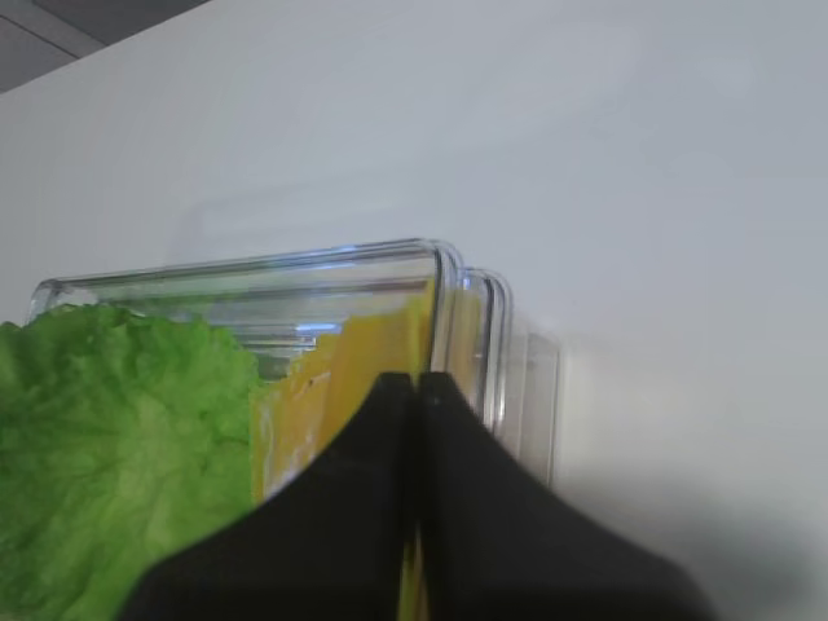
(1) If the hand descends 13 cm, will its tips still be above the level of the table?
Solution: No.
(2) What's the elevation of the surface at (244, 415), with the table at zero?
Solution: 3.2 cm.
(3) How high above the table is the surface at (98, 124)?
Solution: 0.0 cm.
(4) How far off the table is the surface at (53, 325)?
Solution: 6.9 cm.
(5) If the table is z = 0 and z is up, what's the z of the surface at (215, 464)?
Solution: 3.2 cm.
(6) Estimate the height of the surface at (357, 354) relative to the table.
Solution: 4.3 cm.
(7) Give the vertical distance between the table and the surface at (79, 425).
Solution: 5.4 cm.
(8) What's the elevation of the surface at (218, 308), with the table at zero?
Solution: 3.8 cm.
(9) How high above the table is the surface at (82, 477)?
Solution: 5.0 cm.
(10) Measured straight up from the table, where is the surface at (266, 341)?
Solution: 2.8 cm.
